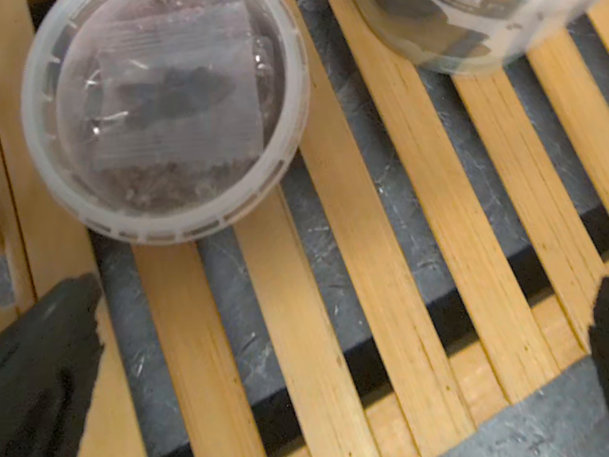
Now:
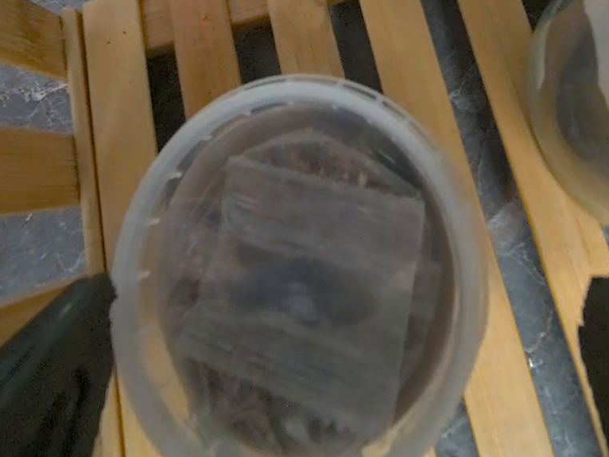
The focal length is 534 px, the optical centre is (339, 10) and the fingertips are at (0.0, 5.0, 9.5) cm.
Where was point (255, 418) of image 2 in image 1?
[168, 193]
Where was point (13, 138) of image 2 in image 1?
out of view
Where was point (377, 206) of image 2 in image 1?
[217, 19]
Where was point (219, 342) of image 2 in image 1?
[125, 149]
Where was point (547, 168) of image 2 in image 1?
[371, 32]
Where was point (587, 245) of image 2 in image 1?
[405, 81]
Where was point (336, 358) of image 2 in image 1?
[216, 124]
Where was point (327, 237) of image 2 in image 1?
[187, 47]
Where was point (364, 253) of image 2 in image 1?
[216, 51]
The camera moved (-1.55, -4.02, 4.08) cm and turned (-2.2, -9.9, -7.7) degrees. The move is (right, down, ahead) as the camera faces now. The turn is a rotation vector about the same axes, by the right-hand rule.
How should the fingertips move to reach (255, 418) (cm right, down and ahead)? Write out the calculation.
In image 1: (168, 193)
Lens distortion: small
Corrected for the turn = (168, 193) rotated by (2.2, 9.9, 7.7) degrees = (246, 146)
Parallax in y = 146 - 418 = -272 px
Pixels from centre = 146 - 10 = 136 px
Depth = (focal length * move down - pixels from centre * move ahead) / parallax = (534 * (-4.02) - 136 * 4.08) / (-272) = (-2146.68 - 554.88) / (-272) = -2701.56 / (-272) = 9.9 cm
Right of the camera ~ -1.6 cm
Down from the camera ~ 7.1 cm
From the fingertips = (right, down, depth) - fingertips = (-1.6, 7.1, 9.9) - (0.0, 5.0, 9.5) = (-1.6, 2.1, 0.4) cm
Would closing now pinch that exact spot? no
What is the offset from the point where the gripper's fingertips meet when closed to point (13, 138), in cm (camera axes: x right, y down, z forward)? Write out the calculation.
In image 1: out of view, so can't triangulate
Depth by eye ~ 14.2 cm
Right of the camera ~ -8.7 cm
Down from the camera ~ 3.2 cm
From the fingertips = (right, down, depth) - fingertips = (-8.7, 3.2, 14.2) - (0.0, 5.0, 9.5) = (-8.7, -1.8, 4.7) cm
Would closing now pinch that exact spot? no
